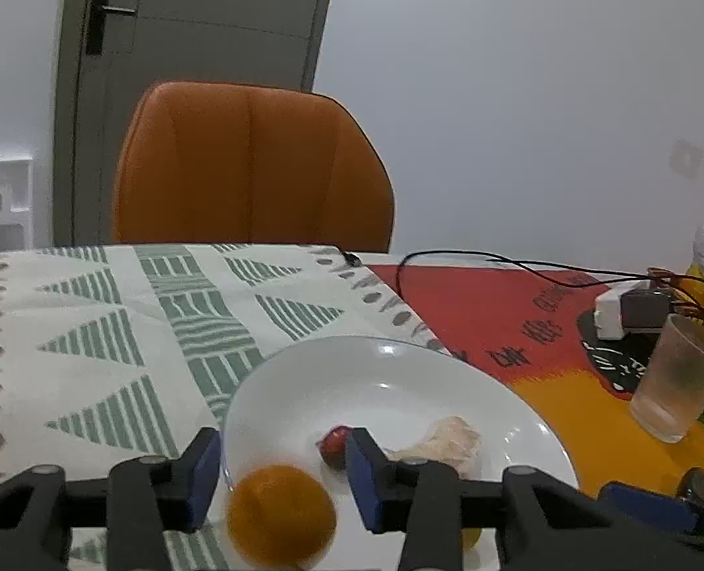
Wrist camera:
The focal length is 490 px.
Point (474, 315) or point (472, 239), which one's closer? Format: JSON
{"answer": "point (474, 315)"}
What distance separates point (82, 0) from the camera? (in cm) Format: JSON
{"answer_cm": 115.0}
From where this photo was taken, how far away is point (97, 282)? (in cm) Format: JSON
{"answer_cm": 37.8}
